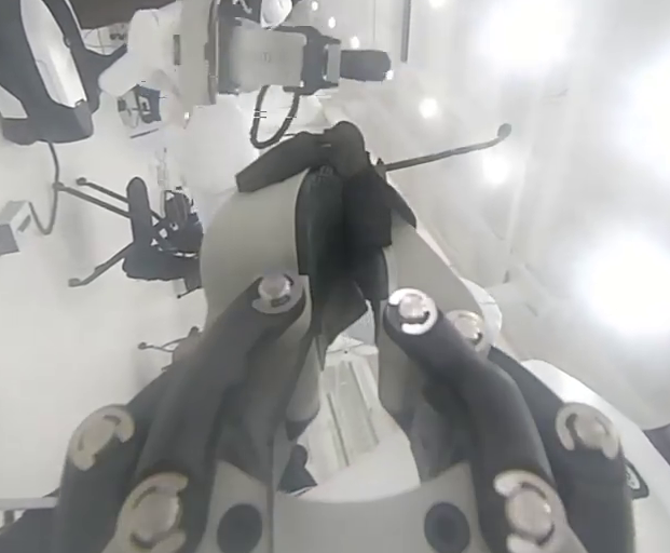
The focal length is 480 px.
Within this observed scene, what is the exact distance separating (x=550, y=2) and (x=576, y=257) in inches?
110.90

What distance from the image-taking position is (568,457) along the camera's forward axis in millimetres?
74

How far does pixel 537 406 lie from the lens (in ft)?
0.264

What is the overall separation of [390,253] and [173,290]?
5.143 metres

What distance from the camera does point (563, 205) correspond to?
5.286 m

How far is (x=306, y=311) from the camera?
9.7 centimetres

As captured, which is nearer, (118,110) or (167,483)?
(167,483)

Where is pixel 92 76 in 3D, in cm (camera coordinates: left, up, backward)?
(114.4, 96.5, -218.0)

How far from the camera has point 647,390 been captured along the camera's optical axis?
5.122 meters

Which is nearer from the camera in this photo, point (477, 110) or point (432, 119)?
point (477, 110)

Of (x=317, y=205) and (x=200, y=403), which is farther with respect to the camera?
(x=317, y=205)

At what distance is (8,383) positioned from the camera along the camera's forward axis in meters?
2.086

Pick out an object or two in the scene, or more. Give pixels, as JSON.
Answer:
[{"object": "zip tie", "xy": [436, 152]}]

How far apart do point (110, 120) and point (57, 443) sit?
2.455m

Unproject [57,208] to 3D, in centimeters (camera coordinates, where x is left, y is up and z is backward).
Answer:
(153.2, 41.3, -271.7)

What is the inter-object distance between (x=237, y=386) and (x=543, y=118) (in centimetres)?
586.0

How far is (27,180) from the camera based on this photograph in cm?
237.9

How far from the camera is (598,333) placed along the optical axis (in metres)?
5.423
